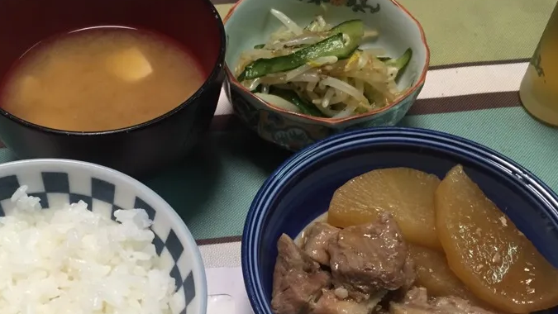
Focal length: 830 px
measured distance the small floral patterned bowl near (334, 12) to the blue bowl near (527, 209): 145 millimeters
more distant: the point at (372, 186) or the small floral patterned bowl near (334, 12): the small floral patterned bowl near (334, 12)
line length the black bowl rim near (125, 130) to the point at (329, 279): 93 millimeters
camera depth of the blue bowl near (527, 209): 317 millimeters
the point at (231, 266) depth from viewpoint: 342 millimeters
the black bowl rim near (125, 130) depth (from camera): 302 millimeters
